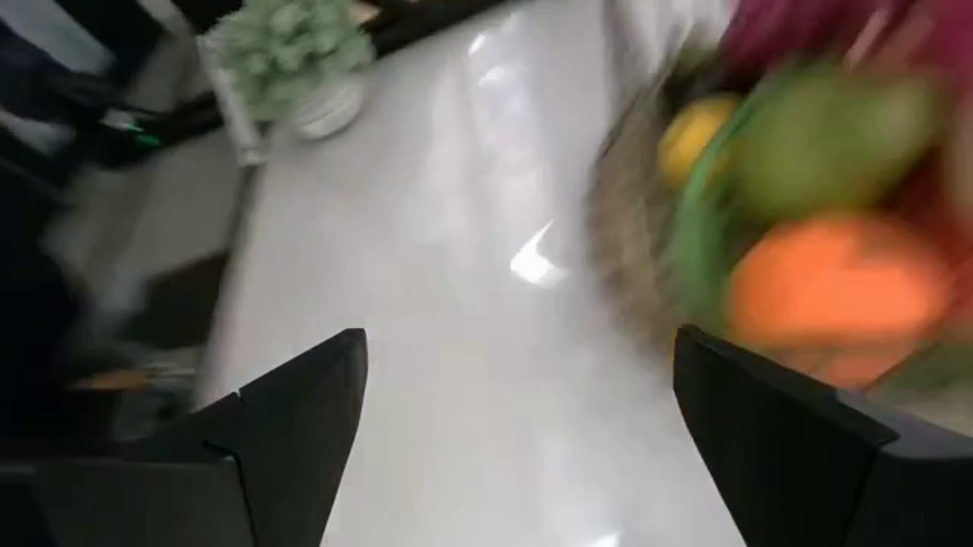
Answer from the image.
Work out how the tool tip must move in its own frame to touch the yellow lemon. [centimetres] Return JSON. Count left and up and forward as positive. -> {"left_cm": -11.1, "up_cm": 3.2, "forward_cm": 20.0}
Is the pear at (839, 134) less than 10 centimetres away from the gripper tips or not? Return JSON. -> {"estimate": false}
